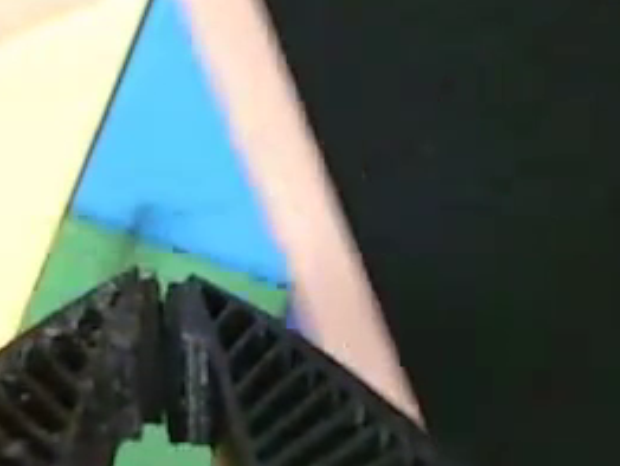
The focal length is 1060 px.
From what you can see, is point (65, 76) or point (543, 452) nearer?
point (65, 76)

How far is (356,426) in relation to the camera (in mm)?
104

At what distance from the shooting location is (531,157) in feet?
0.532

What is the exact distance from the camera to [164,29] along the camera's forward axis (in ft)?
0.472

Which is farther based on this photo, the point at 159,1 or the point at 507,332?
the point at 507,332

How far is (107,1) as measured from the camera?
14.1cm

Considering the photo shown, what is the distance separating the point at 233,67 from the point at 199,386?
0.165 ft

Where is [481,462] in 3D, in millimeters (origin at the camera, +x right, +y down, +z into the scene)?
(28, 38, 178)

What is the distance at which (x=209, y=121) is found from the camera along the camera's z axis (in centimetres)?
15.0

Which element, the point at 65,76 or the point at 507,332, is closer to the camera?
the point at 65,76

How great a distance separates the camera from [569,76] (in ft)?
0.521

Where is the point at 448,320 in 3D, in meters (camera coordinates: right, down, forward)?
(0.022, 0.014, 0.168)

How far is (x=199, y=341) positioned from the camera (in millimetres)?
118

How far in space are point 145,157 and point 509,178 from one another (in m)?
0.055

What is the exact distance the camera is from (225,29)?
0.477 feet

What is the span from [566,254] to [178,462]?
0.068 metres

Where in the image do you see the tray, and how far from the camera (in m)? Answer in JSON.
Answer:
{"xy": [278, 72], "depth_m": 0.149}

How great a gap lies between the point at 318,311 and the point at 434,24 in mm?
46
